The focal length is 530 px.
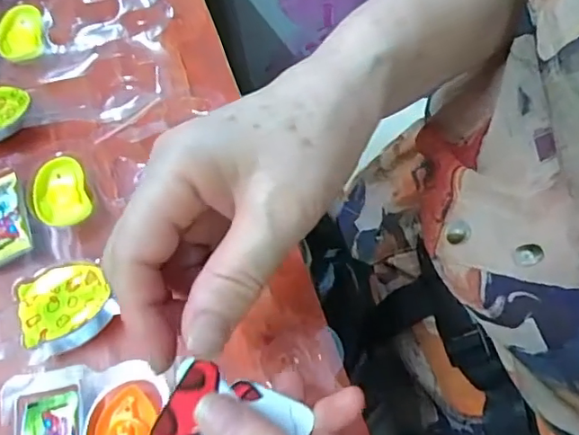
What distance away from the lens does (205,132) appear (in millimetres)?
189

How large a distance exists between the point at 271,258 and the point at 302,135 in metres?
0.046

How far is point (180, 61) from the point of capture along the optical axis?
38.2cm

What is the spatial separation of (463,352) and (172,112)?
9.19 inches

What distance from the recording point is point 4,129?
0.339m

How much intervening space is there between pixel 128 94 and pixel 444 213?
0.756ft

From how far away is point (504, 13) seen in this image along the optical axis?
27.7 centimetres

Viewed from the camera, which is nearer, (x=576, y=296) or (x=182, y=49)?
(x=576, y=296)

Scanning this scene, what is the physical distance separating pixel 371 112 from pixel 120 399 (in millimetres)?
194

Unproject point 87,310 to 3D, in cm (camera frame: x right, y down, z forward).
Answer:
(-10.9, 5.0, 28.4)

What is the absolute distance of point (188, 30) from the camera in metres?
0.393

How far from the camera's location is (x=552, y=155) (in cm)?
24.2

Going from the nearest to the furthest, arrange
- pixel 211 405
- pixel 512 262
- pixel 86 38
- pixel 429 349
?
pixel 211 405 → pixel 512 262 → pixel 429 349 → pixel 86 38

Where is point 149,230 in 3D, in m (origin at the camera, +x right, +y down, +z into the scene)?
(-0.049, 0.005, 0.186)

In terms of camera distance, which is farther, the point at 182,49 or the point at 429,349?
the point at 182,49

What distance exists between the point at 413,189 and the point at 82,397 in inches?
9.40

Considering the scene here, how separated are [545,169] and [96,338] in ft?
0.787

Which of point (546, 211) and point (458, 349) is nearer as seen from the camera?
point (546, 211)

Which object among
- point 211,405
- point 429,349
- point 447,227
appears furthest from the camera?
point 429,349

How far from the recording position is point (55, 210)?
1.058 feet

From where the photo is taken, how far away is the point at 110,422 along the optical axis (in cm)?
26.9

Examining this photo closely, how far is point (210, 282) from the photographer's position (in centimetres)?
18.2

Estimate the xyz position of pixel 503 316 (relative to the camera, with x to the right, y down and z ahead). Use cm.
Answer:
(8.7, 4.0, 21.5)
